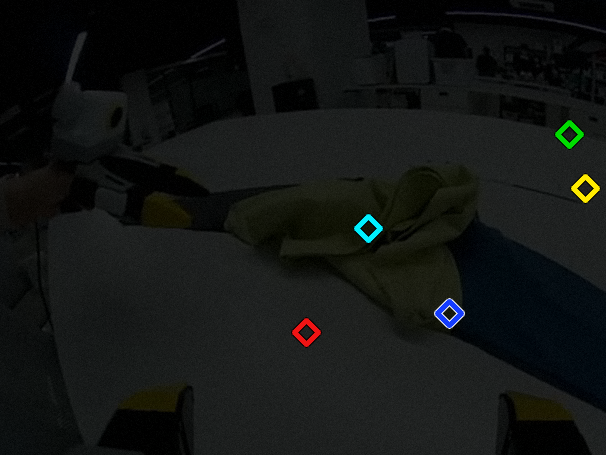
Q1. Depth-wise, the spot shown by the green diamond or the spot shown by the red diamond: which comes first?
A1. spot shown by the red diamond

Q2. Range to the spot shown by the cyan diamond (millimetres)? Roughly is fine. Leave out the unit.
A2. 272

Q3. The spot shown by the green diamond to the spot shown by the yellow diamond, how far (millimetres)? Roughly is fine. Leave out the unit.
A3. 463

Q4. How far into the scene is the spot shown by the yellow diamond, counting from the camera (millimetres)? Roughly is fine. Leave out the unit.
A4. 317

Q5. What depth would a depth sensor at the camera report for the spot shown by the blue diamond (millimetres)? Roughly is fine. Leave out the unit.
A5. 191

